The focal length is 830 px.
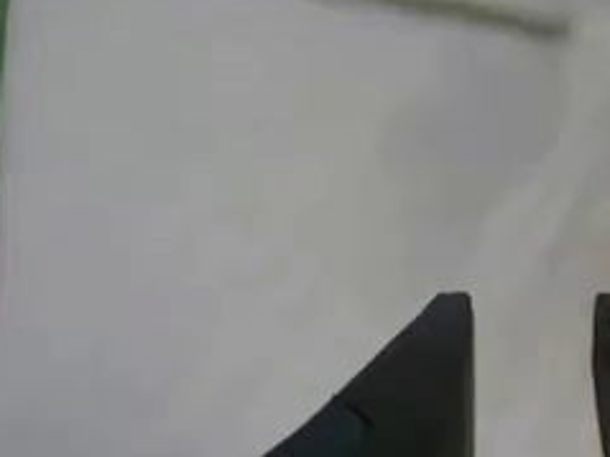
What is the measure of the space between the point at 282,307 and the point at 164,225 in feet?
0.15

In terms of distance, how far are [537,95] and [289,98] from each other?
0.11 metres

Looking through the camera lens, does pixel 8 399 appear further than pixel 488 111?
No

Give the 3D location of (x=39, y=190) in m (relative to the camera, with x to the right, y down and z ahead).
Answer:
(-0.077, -0.012, 0.266)

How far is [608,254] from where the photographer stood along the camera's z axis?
1.038ft

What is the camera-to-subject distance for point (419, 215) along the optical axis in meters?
0.30

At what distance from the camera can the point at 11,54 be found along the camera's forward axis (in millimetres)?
276

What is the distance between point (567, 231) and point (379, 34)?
0.349 feet

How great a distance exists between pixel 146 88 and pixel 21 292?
7.6cm

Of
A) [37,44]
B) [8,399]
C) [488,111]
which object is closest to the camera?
[8,399]

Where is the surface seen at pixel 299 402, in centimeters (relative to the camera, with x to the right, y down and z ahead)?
(0.0, 5.4, 26.8)

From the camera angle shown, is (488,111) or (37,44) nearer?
(37,44)

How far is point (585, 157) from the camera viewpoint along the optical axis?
327 millimetres

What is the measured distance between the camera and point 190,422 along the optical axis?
0.26 m

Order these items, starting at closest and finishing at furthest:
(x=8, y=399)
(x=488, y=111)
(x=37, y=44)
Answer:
(x=8, y=399) → (x=37, y=44) → (x=488, y=111)

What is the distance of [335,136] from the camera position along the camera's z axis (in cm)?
29.8

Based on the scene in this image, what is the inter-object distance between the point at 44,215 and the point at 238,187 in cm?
5.9

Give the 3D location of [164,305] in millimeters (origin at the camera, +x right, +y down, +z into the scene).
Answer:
(-41, 23, 265)

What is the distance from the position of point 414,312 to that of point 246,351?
59 millimetres

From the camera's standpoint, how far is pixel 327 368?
273 millimetres

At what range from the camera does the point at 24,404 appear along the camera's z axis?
9.75 inches

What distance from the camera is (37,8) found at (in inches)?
11.12
